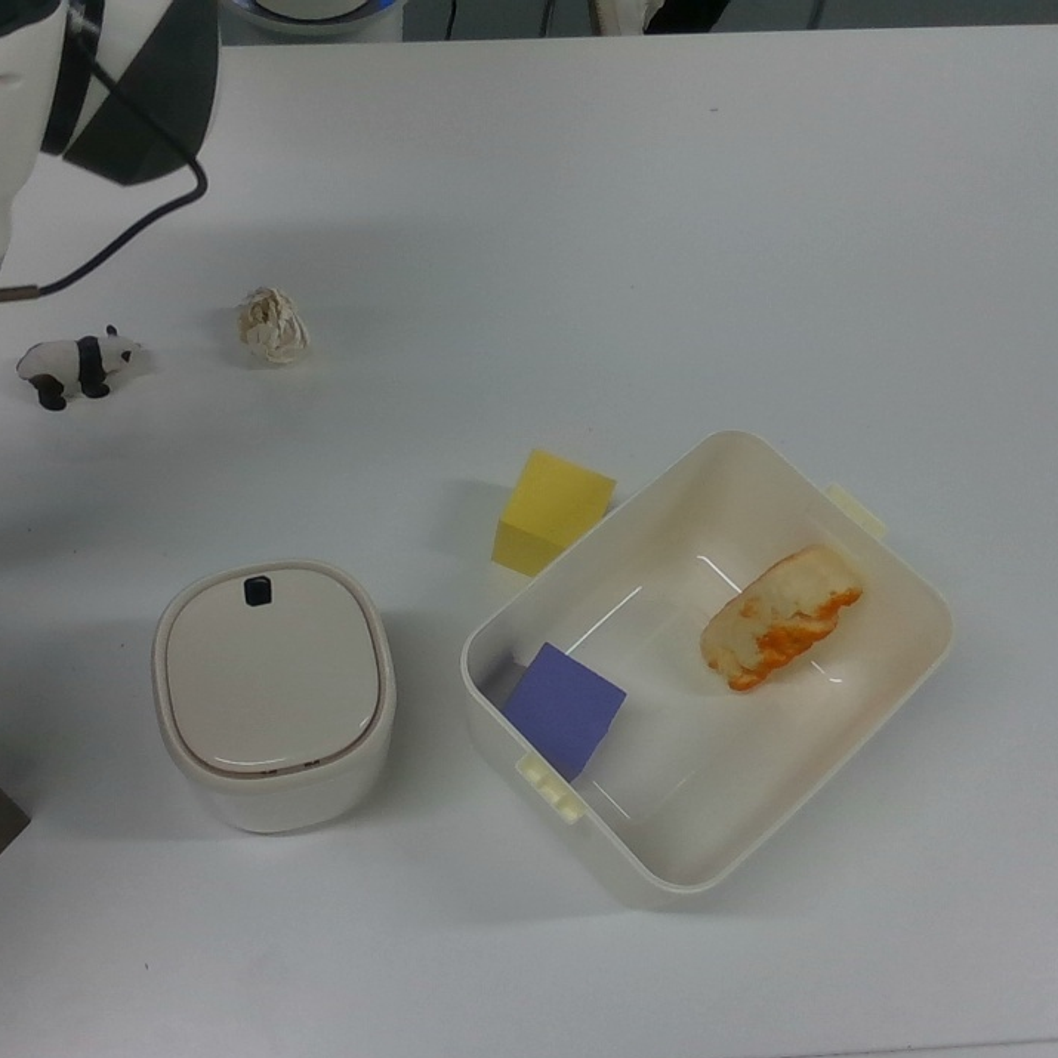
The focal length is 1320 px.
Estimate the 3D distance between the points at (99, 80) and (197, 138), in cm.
5.8
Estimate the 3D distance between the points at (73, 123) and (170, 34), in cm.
6.1
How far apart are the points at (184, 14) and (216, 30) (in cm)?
2.0
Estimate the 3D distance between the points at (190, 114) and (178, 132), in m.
0.010
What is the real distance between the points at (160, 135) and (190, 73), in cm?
3.2
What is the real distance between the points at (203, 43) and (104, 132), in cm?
6.2
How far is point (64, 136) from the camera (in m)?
0.624
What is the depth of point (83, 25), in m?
0.594
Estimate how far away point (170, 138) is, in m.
0.630
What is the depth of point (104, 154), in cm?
63.3
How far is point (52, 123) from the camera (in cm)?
61.5
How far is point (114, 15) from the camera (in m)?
0.599
